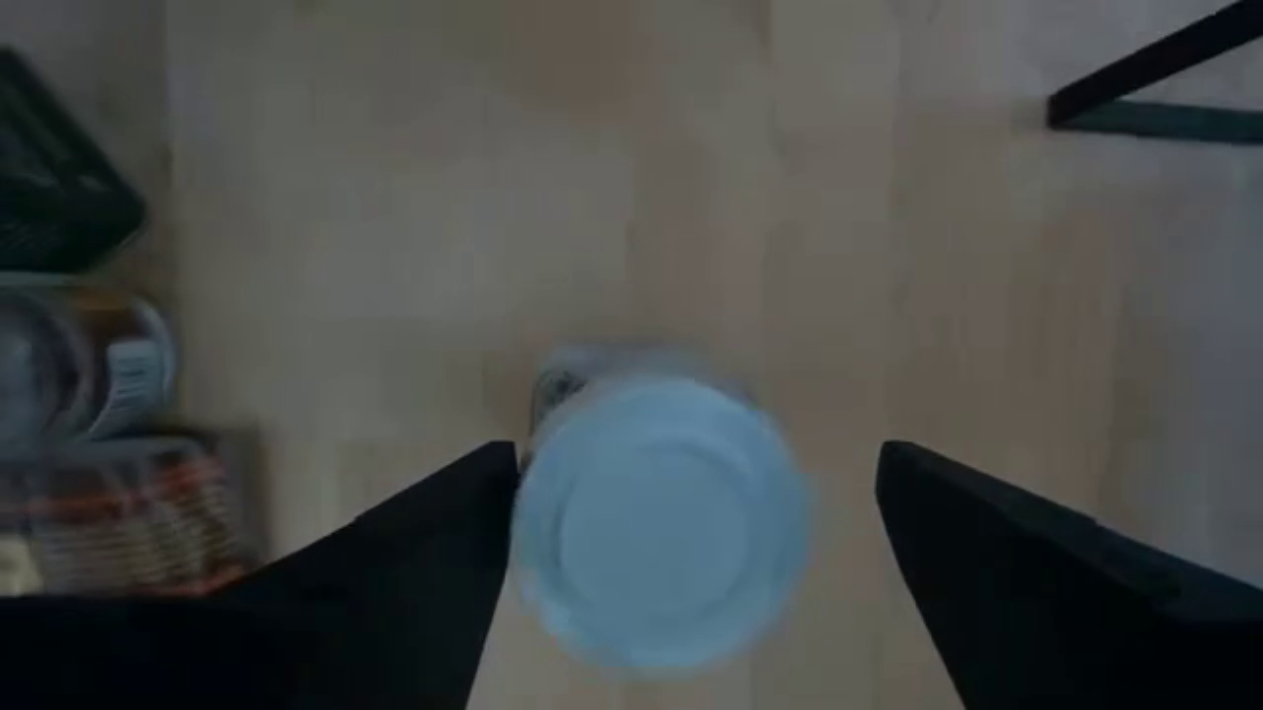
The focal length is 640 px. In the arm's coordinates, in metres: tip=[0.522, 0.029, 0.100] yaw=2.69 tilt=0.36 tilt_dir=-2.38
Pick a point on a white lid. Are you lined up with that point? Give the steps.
White lid: pixel (662, 517)
Spot straight below the gripper: (696, 466)
Error right in the image ≈ -0.008 m
Error up in the image ≈ -0.005 m
Image right, in the arm's axes = (cos(yaw), sin(yaw)) = (cos(2.69), sin(2.69)) = (-0.900, 0.436)
Image up, in the arm's axes = (-sin(yaw), cos(yaw)) = (-0.436, -0.900)
Move = error right * image right + error up * image up = -0.008 * (-0.900, 0.436) + (-0.005) * (-0.436, -0.900) = (0.009, 0.001) m
Target = tip + move = (0.522, 0.029) + (0.009, 0.001) = (0.531, 0.030) m
Distance to move = sqrt(0.009^2 + 0.001^2) = 0.009 m
Lined up (within 0.02 m)? 0.009 < 0.02, so yes
